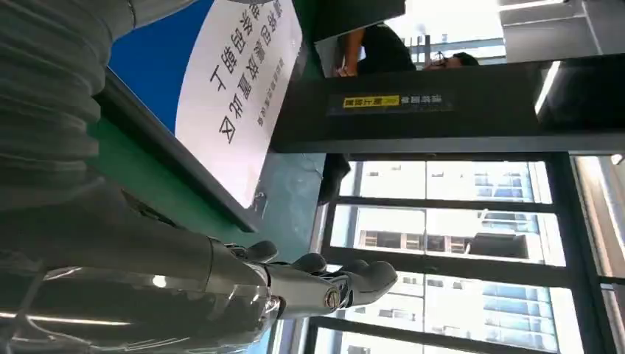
What is the distance between the camera and pixel 118,148 (inches)? Digits only.
Answer:
10.1
Tell me the distance from the viewpoint to pixel 593,124. Give it in inches. Digits only.
Answer:
14.6
Camera distance of pixel 451,105 (inches)? Digits only.
Answer:
17.2
Distance of pixel 538,98 from the lens (inches)? Digits only.
Answer:
15.9
